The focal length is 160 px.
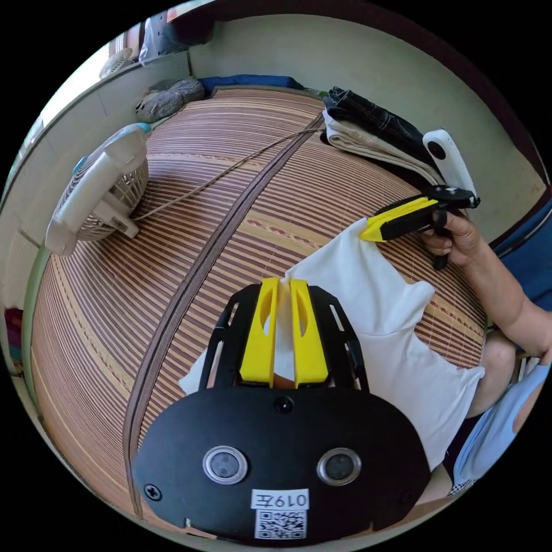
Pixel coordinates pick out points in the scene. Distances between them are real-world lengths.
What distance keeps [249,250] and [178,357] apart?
20.0cm

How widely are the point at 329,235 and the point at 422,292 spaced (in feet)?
0.641

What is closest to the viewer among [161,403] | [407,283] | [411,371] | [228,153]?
[161,403]

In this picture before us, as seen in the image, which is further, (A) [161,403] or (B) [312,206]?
(B) [312,206]

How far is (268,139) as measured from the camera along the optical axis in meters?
0.381

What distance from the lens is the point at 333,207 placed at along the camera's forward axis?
0.296 m

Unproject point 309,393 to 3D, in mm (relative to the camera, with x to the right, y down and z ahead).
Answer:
(11, 41, 51)

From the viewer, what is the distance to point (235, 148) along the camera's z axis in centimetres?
35.8

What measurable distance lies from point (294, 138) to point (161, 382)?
678mm

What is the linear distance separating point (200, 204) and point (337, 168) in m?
0.347

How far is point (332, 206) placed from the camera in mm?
297

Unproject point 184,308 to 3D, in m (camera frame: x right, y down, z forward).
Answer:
(-0.146, 0.042, 0.225)

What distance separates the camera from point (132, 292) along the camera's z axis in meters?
0.229

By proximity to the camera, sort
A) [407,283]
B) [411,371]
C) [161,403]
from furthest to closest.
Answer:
[407,283]
[411,371]
[161,403]

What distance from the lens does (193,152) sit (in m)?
0.356

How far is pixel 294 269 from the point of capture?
240mm

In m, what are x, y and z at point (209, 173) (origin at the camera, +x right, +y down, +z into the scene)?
(-0.166, -0.258, 0.320)

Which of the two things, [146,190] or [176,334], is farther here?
[146,190]

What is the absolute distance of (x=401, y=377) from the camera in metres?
0.204

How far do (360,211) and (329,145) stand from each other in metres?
0.297

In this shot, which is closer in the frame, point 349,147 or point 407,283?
point 407,283

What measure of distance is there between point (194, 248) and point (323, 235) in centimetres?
22.7

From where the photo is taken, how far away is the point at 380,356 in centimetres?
20.7
